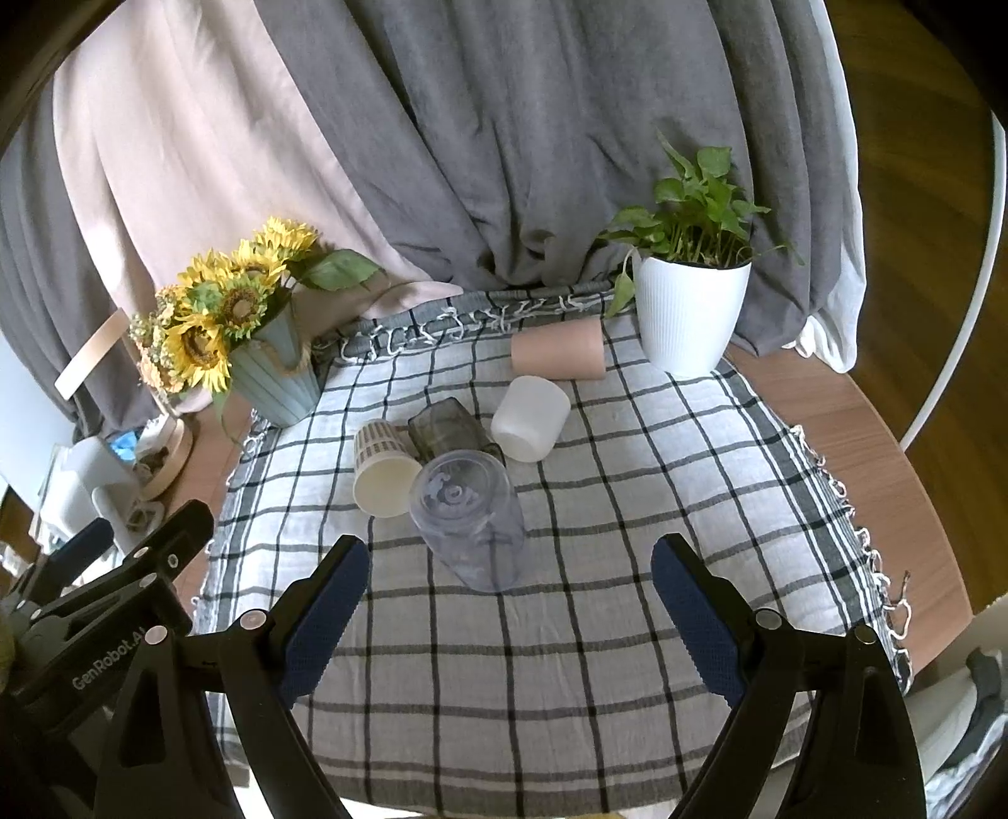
distance between the paper cup near (386, 470) and the white cup near (526, 424) (cm) = 13.5
depth to the white cup near (526, 424) (cm) = 35.4
the checked cloth vs the paper cup near (386, 470) nearer = checked cloth
depth to the potted plant near (691, 280) (cm) = 33.0
required jaw opening for the white cup near (526, 424) (cm) = 6.2
